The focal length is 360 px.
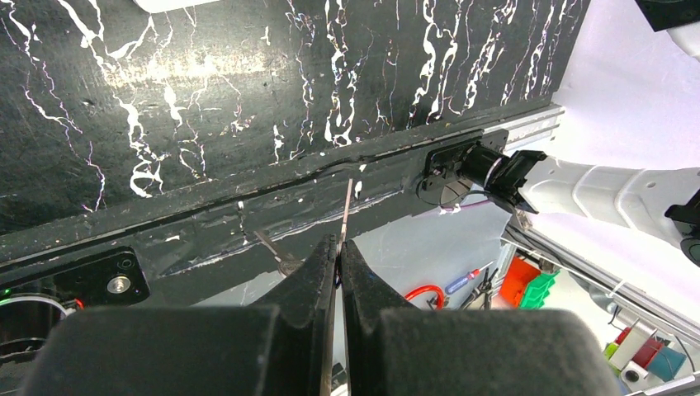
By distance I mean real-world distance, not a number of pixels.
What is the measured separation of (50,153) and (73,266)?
0.367 feet

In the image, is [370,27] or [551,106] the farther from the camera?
[551,106]

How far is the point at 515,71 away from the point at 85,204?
2.001 ft

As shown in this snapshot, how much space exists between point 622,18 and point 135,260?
0.809 meters

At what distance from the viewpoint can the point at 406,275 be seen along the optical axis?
2.271 feet

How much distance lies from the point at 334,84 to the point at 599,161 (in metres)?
0.606

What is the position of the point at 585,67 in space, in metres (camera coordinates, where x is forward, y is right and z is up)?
(0.662, 0.455, 0.252)

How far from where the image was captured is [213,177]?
0.363 meters

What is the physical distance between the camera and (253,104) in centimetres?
35.0

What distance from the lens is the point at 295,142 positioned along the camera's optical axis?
1.313 feet

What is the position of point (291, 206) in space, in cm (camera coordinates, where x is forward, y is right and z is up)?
(44.4, -6.4, -0.6)

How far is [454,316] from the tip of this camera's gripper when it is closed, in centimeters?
11.7

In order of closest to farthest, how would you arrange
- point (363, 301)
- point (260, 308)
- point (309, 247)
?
point (260, 308) < point (363, 301) < point (309, 247)

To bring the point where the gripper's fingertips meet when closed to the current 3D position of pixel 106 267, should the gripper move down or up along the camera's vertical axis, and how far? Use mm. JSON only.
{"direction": "down", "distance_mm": 47}

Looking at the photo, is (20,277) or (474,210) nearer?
(20,277)

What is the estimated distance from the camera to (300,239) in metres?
0.475

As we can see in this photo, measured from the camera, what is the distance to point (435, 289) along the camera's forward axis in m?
0.780

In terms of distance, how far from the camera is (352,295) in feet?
0.275

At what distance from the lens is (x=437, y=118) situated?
521 mm

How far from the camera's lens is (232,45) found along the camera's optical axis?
1.024 feet

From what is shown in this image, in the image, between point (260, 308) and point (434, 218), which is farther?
point (434, 218)

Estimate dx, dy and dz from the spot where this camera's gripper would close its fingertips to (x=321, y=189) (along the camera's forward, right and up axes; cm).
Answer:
(31.0, -2.6, 3.3)

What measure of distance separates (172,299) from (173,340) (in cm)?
42.5

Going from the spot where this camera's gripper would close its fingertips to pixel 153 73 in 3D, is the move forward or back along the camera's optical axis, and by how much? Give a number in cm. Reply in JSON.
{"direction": "forward", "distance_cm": 13.9}

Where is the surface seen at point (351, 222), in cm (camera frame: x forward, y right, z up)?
(51.8, 1.1, -3.0)

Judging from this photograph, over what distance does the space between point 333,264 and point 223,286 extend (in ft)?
1.188

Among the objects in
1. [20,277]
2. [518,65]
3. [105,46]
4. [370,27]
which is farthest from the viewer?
[518,65]
